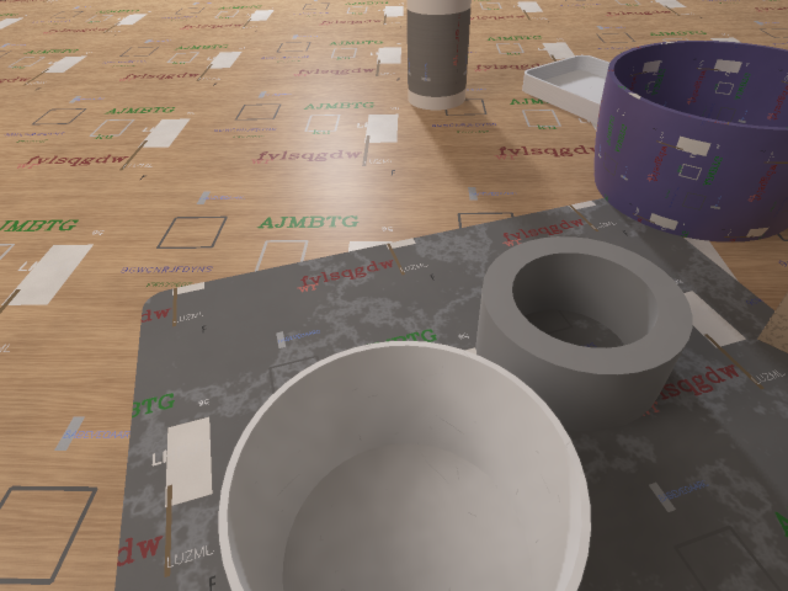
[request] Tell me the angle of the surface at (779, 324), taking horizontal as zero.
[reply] 90°.
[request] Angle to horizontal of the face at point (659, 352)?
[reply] 0°.
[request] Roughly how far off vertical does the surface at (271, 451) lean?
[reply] 2°.
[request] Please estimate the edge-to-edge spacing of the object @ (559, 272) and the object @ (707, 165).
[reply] 98 millimetres.
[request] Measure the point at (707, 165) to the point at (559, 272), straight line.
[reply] 135 millimetres.
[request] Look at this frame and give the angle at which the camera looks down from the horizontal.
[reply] 43°.
